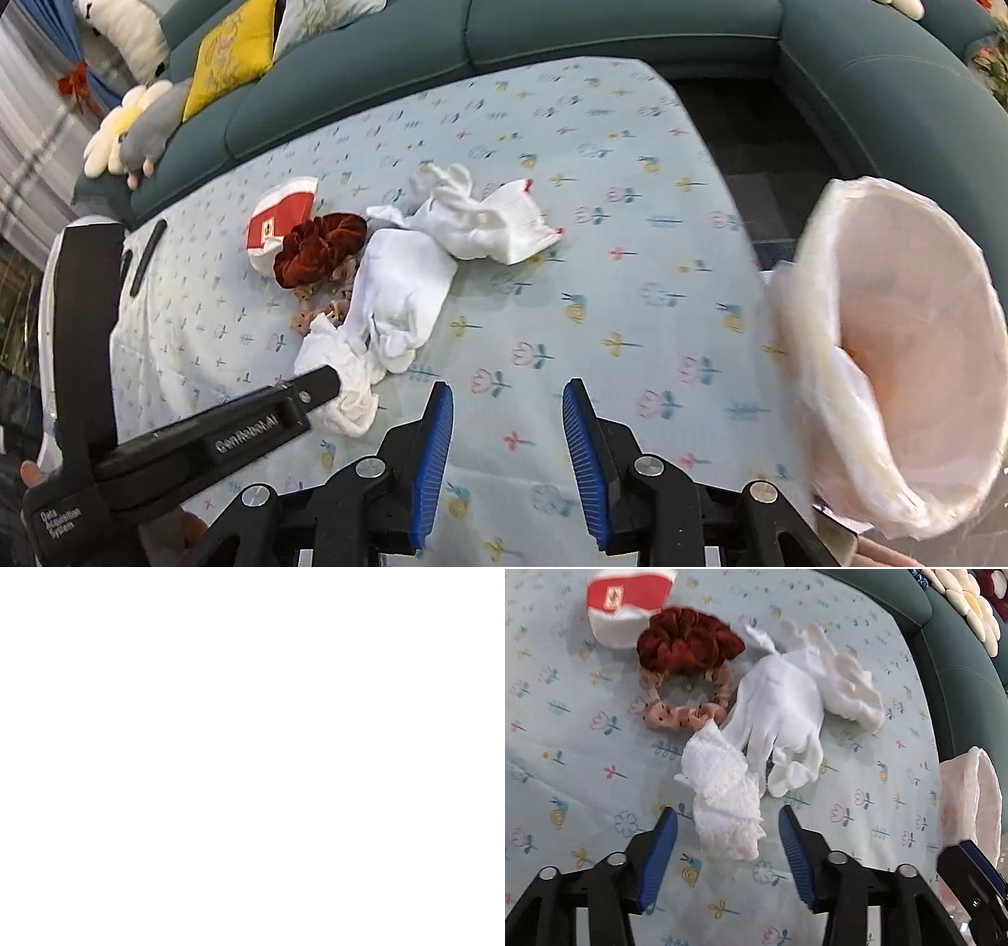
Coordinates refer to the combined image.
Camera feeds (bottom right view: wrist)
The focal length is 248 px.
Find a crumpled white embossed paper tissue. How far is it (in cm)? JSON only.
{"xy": [726, 802], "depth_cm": 13.3}
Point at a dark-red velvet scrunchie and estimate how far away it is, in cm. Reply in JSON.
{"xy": [690, 642], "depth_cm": 15.0}
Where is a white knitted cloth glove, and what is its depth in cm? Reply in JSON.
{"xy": [783, 714], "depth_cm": 16.3}
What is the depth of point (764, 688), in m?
0.17
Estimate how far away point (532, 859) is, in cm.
11.9
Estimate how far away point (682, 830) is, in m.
0.15
